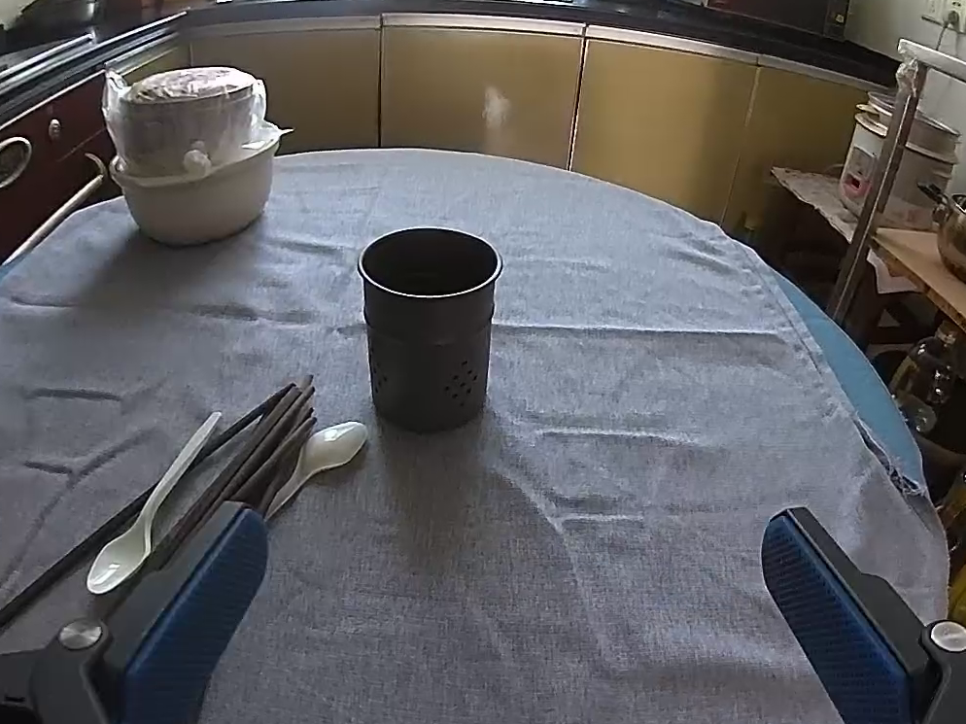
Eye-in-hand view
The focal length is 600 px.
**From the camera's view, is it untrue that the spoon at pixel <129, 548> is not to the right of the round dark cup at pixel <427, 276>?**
No

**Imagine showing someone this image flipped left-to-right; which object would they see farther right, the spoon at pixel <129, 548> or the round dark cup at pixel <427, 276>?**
The spoon

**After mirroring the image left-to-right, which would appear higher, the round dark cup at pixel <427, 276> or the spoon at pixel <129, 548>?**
The round dark cup

